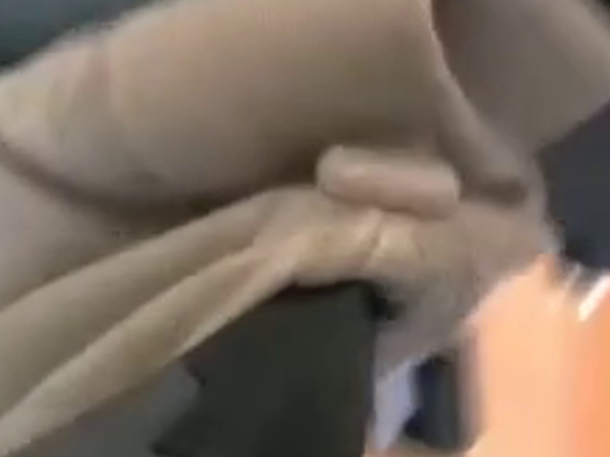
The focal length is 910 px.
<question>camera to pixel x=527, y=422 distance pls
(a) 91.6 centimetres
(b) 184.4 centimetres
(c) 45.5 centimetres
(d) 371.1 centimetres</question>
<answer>(c)</answer>
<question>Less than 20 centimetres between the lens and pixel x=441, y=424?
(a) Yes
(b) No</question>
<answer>(b)</answer>
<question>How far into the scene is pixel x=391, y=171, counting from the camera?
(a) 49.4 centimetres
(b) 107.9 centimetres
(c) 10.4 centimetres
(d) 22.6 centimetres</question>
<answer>(c)</answer>
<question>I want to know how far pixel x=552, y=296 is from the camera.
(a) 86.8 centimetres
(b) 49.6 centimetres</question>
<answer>(b)</answer>
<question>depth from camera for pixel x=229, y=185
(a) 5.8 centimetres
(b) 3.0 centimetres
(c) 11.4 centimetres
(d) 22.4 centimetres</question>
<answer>(c)</answer>
